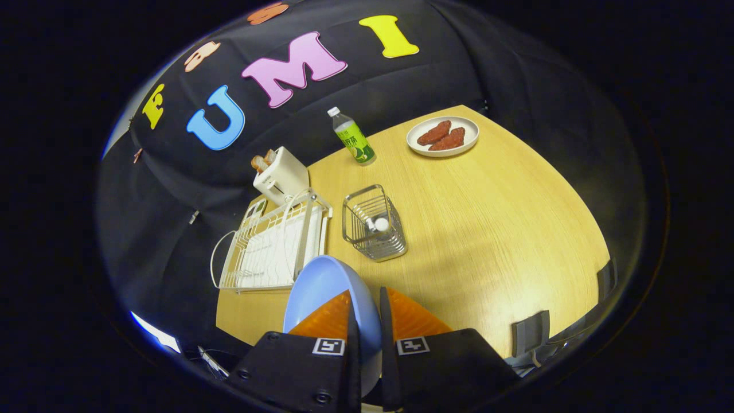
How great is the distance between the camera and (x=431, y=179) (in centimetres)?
38.3

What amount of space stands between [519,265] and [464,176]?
0.742 feet

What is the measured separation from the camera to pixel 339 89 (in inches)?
21.17

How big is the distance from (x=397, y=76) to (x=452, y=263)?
2.410 feet

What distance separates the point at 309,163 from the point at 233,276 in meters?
0.620

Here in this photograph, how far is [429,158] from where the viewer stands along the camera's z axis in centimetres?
42.9

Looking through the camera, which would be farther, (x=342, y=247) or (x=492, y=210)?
(x=342, y=247)

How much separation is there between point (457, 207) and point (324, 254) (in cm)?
28.8

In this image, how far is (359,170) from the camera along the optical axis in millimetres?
543

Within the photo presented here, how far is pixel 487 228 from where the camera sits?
0.812 ft

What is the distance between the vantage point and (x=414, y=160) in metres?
0.449

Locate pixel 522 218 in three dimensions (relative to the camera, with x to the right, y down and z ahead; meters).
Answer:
(0.231, 0.007, 0.220)

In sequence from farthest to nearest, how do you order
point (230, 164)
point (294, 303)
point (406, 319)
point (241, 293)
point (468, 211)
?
1. point (230, 164)
2. point (241, 293)
3. point (468, 211)
4. point (294, 303)
5. point (406, 319)

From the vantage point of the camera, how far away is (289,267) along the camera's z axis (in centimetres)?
40.6

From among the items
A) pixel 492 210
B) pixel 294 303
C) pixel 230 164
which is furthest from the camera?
pixel 230 164

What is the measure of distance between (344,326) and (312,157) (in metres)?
0.797

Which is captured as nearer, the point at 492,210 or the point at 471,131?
the point at 492,210

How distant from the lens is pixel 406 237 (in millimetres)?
320

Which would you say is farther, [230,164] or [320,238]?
[230,164]

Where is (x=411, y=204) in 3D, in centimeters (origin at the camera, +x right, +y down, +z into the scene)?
(7.9, -2.2, 36.5)

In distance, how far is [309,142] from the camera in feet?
2.296

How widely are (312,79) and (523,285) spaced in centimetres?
84.7

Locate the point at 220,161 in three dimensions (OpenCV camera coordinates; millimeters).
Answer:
(-737, -296, 659)
